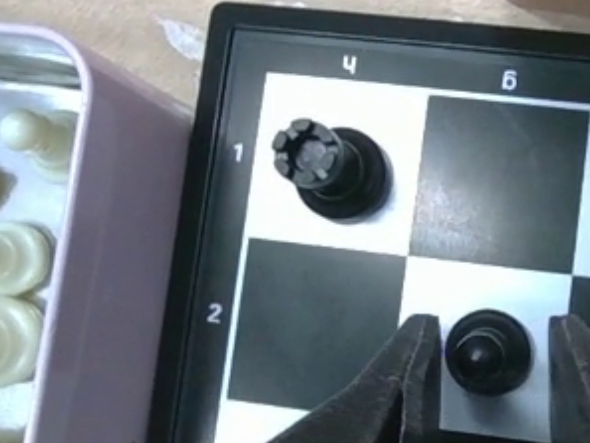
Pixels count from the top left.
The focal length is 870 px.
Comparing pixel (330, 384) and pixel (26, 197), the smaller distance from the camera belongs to pixel (330, 384).
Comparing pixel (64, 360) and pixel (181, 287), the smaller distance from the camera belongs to pixel (64, 360).
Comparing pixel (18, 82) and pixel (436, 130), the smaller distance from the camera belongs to pixel (436, 130).
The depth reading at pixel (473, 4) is 18.2 centimetres.
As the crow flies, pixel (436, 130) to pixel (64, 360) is 7.6 centimetres.
